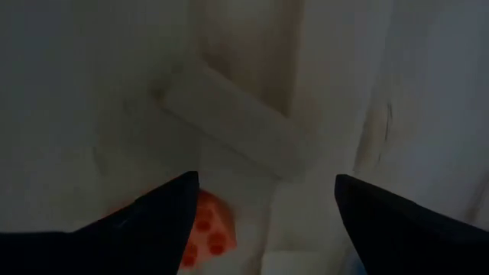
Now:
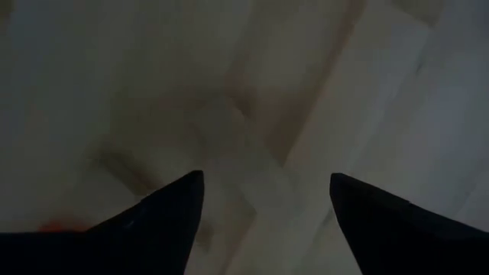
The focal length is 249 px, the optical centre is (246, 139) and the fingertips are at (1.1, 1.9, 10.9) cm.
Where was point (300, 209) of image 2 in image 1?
[324, 157]
